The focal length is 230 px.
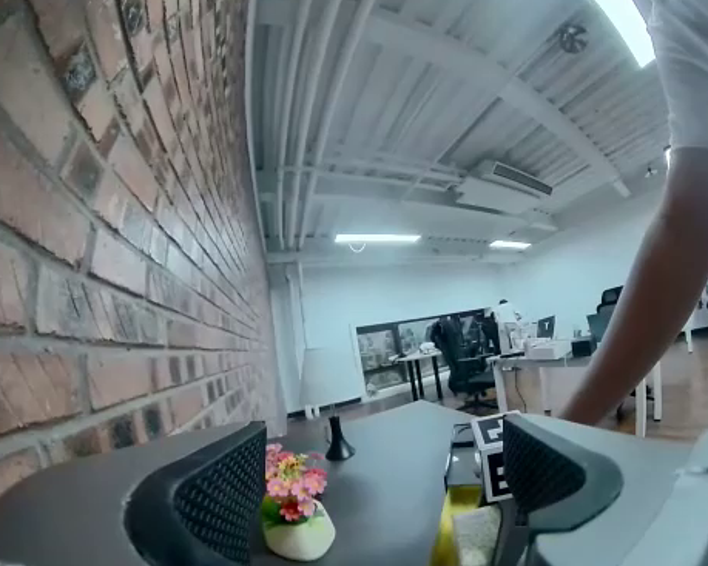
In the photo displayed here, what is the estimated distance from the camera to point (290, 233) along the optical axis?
297.7 cm

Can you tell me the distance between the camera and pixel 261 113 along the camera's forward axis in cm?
170.2

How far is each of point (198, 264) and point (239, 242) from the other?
665 millimetres

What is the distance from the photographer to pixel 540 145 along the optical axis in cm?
199.2

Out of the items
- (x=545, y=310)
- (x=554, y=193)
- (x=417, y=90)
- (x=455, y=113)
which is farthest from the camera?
(x=545, y=310)

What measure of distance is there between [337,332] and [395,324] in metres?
1.120

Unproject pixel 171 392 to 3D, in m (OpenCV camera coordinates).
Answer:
(-0.285, 0.162, 0.292)

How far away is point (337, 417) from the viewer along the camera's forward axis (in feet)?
2.306

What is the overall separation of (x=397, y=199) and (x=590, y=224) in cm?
344.8

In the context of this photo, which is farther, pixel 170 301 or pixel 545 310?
pixel 545 310

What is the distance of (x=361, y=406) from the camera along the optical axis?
3.680 metres

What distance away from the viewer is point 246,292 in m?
1.247

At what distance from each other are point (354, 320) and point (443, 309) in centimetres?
179.8

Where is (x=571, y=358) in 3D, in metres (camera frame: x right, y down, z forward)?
(1.299, 0.439, 1.010)

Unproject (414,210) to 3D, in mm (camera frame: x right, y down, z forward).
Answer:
(838, -1039, 3170)

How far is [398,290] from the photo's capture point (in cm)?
429.1

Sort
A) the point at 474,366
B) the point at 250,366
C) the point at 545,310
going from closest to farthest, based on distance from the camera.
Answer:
the point at 250,366
the point at 474,366
the point at 545,310

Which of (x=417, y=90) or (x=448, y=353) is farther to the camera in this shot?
(x=448, y=353)

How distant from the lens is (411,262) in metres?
4.223

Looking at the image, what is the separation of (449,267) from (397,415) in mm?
4142

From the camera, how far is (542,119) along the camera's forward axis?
4.752ft

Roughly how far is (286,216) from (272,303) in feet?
5.768

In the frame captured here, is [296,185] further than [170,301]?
Yes
